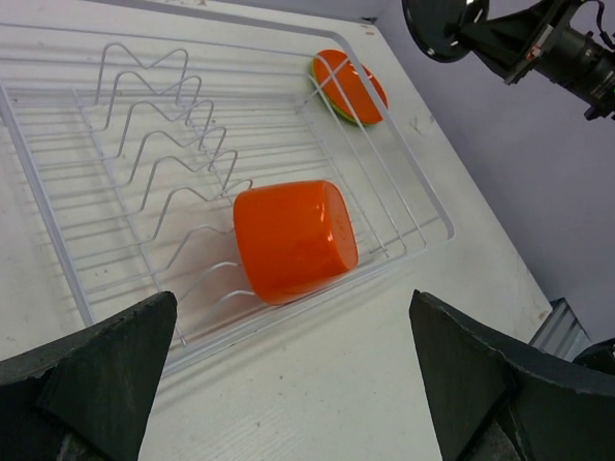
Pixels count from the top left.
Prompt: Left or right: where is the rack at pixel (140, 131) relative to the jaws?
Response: Left.

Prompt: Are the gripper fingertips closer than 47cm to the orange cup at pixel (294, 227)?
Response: Yep.

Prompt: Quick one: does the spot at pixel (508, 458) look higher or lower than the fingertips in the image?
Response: Lower.

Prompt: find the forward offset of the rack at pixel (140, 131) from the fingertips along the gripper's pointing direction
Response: 30.3cm.

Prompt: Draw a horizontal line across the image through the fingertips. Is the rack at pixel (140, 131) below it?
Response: Nope.

